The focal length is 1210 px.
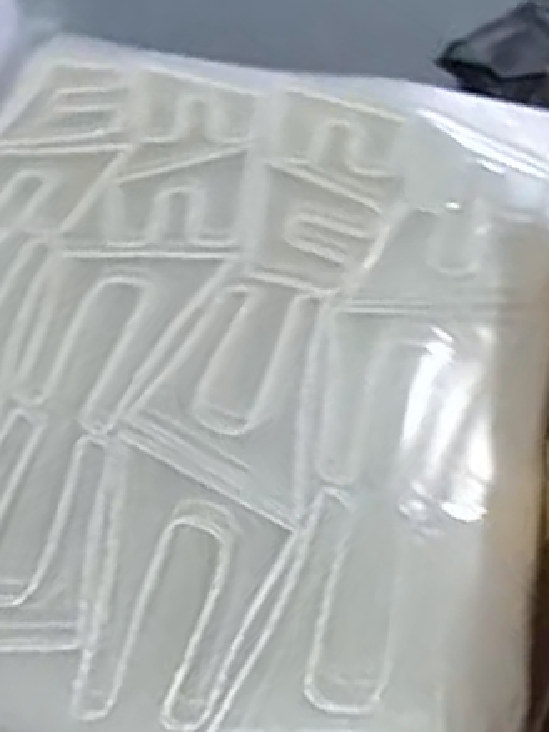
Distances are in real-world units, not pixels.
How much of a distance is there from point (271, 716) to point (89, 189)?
0.406 meters

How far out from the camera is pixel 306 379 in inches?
30.20

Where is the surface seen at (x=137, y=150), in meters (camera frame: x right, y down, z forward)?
(-0.103, -0.162, 0.900)

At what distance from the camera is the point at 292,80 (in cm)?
99.6

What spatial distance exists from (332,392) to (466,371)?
0.085 m

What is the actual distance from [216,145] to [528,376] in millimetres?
296

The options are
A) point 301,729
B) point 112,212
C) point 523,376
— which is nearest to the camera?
point 301,729

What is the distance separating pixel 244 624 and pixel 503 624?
0.138 metres

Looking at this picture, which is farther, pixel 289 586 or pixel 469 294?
pixel 469 294

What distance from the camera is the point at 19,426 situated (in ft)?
2.446

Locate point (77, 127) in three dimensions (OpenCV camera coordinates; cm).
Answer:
(-15.2, -18.4, 91.6)

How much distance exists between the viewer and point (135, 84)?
0.973m

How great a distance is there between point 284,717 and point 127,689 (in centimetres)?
8.3

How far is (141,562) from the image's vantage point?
0.696m

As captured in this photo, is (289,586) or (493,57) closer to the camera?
(289,586)

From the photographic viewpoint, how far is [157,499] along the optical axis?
0.719 metres

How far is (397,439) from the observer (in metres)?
0.743

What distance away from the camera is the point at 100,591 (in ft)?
2.256

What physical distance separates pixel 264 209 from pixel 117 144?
0.434ft

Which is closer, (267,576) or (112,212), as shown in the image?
(267,576)

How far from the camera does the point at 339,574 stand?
0.692 m

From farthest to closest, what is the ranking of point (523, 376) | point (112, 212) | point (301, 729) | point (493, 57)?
point (493, 57) → point (112, 212) → point (523, 376) → point (301, 729)

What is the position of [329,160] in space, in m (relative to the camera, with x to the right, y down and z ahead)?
(0.041, -0.152, 0.894)
